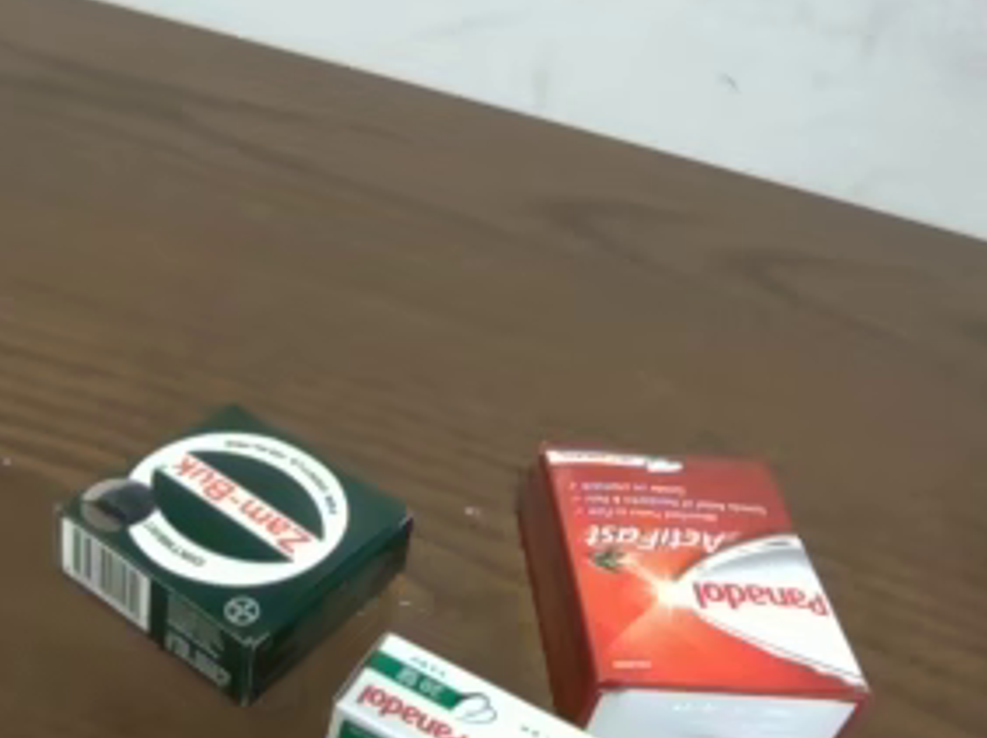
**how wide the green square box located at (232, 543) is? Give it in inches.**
2.6 inches

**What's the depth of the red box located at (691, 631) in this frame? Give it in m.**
0.282 meters

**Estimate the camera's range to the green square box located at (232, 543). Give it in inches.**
11.0 inches

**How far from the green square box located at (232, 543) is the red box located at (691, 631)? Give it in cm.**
11.5 centimeters

